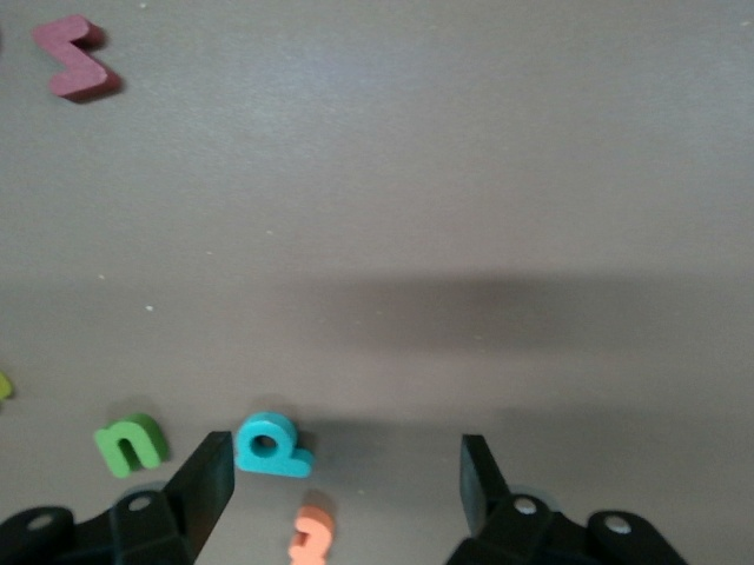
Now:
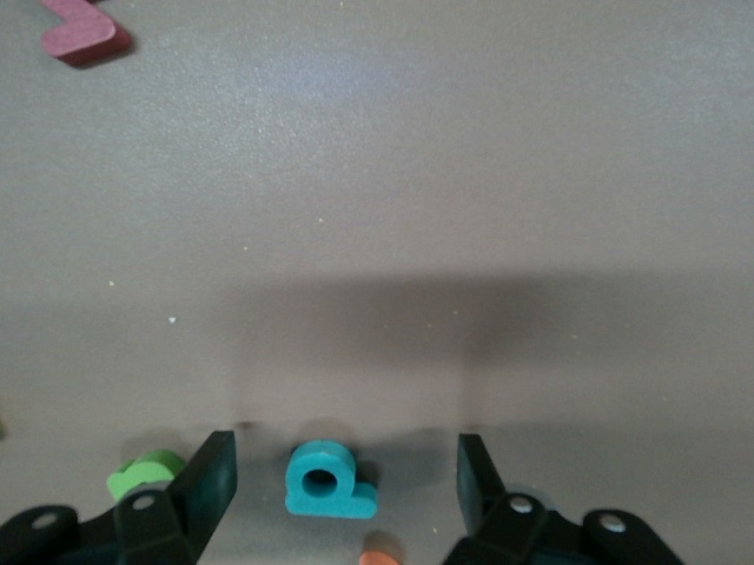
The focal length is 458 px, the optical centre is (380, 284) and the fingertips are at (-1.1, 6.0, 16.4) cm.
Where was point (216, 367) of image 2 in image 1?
[185, 348]
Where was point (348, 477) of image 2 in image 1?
[287, 443]
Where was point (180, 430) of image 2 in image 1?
[155, 397]
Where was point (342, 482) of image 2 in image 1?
[282, 446]
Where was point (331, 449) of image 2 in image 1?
[275, 420]
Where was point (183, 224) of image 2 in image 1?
[160, 230]
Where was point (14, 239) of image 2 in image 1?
[25, 238]
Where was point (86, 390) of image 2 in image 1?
[79, 361]
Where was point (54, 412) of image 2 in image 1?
[52, 378]
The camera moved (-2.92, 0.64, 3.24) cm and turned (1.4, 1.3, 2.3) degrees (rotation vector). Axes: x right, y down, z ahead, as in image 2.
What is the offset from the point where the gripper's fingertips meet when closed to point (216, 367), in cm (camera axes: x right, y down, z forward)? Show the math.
Same point in image 1: (185, 348)
Lens distortion: small
With the camera's turn undone = (185, 348) rotated by (-1.4, -1.3, -2.3) degrees = (175, 368)
Disparity in x = 175 - 216 = -41 px
Pixels from centre = 175 - 380 = -205 px
Depth = (focal length · move right - pixels from centre · move ahead) / disparity = (458 · (-2.92) - (-205) · 3.24) / (-41) = (-1337.36 - (-664.2)) / (-41) = -673.16 / (-41) = 16.4 cm
Right of the camera = (x - centre x) · depth / focal length = (216 - 380) · 16.4 / 458 = -5.9 cm
Down from the camera = (y - centre y) · depth / focal length = (367 - 284) · 16.4 / 458 = 3.0 cm
From the fingertips = (right, down, depth) - fingertips = (-5.9, 3.0, 16.4) - (-1.1, 6.0, 16.4) = (-4.8, -3.0, 0.0) cm
Would closing now pinch that exact spot? no
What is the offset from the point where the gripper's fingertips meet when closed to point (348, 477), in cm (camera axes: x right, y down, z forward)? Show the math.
Same point in image 1: (287, 443)
Lens distortion: small
With the camera's turn undone = (287, 443) rotated by (-1.4, -1.3, -2.3) degrees = (282, 460)
Disparity in x = 282 - 348 = -66 px
Pixels from centre = 282 - 380 = -98 px
Depth = (focal length · move right - pixels from centre · move ahead) / disparity = (458 · (-2.92) - (-98) · 3.24) / (-66) = (-1337.36 - (-317.52)) / (-66) = -1019.84 / (-66) = 15.5 cm
Right of the camera = (x - centre x) · depth / focal length = (348 - 380) · 15.5 / 458 = -1.1 cm
Down from the camera = (y - centre y) · depth / focal length = (477 - 284) · 15.5 / 458 = 6.5 cm
From the fingertips = (right, down, depth) - fingertips = (-1.1, 6.5, 15.5) - (-1.1, 6.0, 16.4) = (0.0, 0.5, -0.9) cm
Would closing now pinch that exact spot? yes
